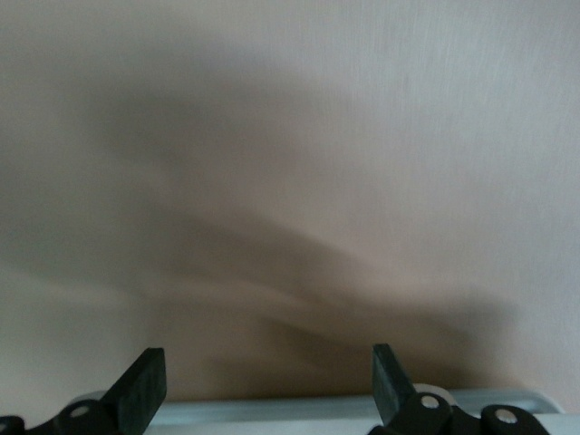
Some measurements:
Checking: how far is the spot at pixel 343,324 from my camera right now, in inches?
8.3 inches.
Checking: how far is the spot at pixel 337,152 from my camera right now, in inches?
6.6 inches.
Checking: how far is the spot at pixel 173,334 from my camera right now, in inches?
8.6 inches.
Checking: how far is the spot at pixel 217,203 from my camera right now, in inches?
7.1 inches.
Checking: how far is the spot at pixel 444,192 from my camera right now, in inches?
6.9 inches.
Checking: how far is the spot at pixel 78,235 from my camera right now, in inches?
7.6 inches.
